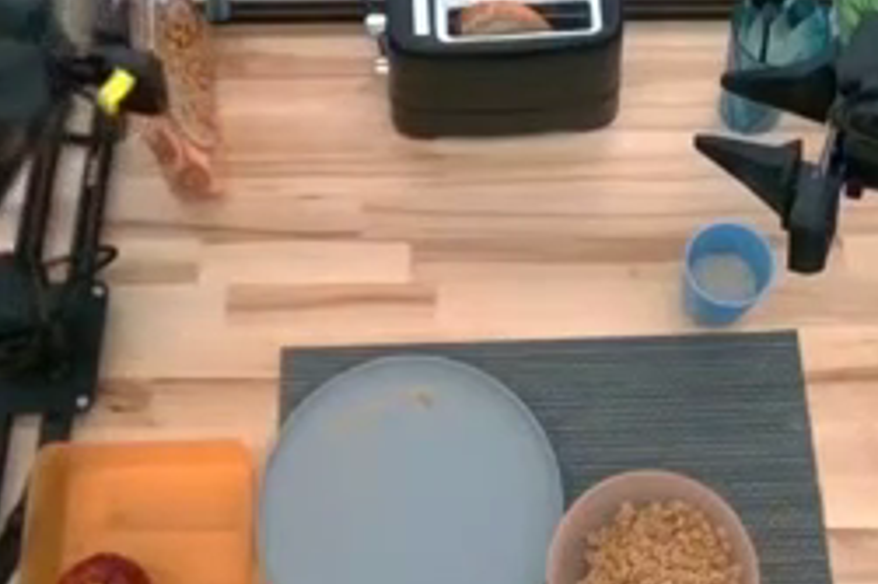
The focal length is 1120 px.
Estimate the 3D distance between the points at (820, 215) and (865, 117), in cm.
5.9
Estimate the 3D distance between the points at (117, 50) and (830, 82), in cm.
48.5
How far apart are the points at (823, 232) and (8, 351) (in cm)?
66.7
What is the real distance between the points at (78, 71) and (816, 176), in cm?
51.5
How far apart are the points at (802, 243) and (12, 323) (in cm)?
63.3
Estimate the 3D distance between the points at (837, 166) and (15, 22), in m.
0.532
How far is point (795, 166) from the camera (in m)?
0.655
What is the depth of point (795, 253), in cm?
64.5
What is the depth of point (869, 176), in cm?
66.7
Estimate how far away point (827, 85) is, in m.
0.713
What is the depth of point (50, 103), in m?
0.772
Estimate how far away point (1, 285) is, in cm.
91.1
